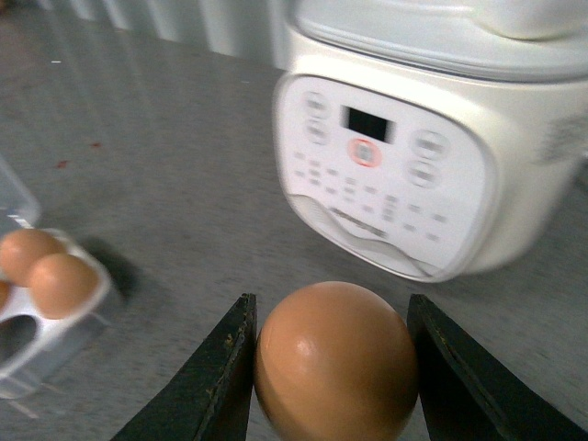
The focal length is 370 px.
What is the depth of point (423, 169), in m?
0.20
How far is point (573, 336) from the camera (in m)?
0.24
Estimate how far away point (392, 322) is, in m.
0.09
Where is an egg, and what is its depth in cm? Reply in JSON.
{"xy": [335, 377], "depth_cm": 7.5}
